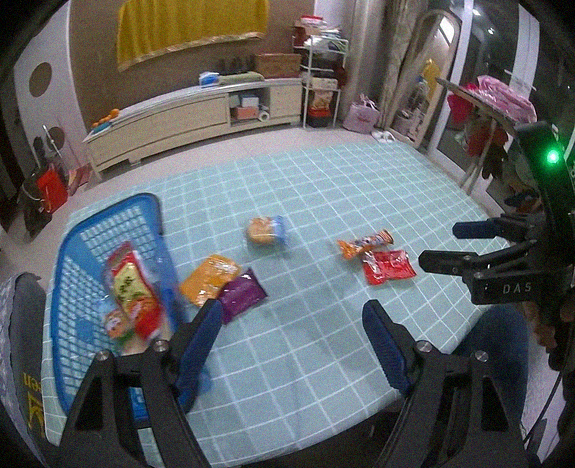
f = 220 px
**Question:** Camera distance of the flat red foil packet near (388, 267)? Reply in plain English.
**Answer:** As far as I can tell, the flat red foil packet near (388, 267) is 32.7 cm from the camera.

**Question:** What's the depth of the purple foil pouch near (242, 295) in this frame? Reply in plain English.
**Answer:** The camera sees the purple foil pouch near (242, 295) at a depth of 28.2 cm.

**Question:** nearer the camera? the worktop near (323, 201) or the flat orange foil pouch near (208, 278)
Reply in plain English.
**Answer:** The nearer to the camera, of the worktop near (323, 201) and the flat orange foil pouch near (208, 278), is the flat orange foil pouch.

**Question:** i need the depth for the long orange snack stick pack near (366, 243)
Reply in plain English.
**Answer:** The long orange snack stick pack near (366, 243) sits 33.6 cm from the camera.

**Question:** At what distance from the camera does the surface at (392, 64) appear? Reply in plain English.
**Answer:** From where the picture was taken, the surface at (392, 64) is about 124.8 cm away.

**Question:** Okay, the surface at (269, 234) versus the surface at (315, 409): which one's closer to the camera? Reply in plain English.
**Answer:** Between the surface at (269, 234) and the surface at (315, 409), the one closer to the camera is the surface at (315, 409).

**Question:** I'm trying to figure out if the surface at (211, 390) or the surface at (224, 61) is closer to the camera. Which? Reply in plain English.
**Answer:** Between the surface at (211, 390) and the surface at (224, 61), the one that comes first in depth is the surface at (211, 390).

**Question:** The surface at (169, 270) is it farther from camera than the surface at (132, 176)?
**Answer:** No

